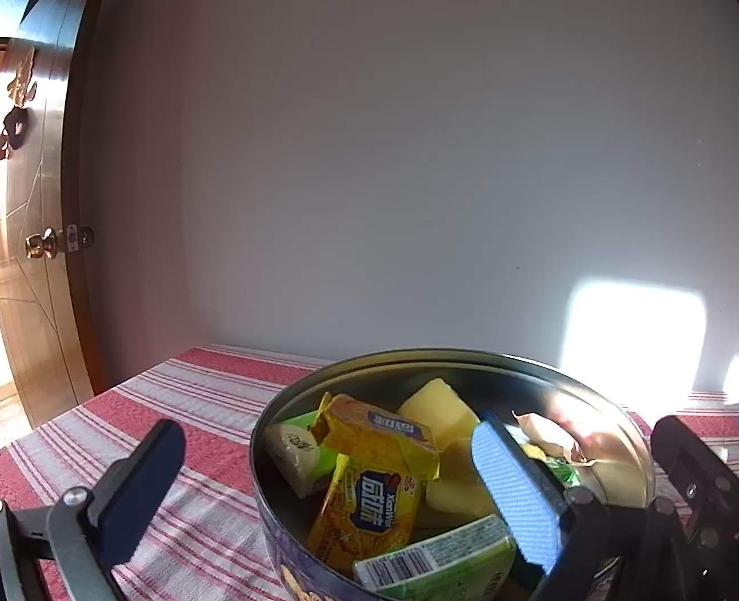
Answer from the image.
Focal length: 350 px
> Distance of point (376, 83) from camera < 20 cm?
no
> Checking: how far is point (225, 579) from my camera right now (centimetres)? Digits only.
13.3
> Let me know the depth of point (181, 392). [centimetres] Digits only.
35.0
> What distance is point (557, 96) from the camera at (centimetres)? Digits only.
31.3
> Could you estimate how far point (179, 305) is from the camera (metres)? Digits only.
0.555
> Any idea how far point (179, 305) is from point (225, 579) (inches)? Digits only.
20.4
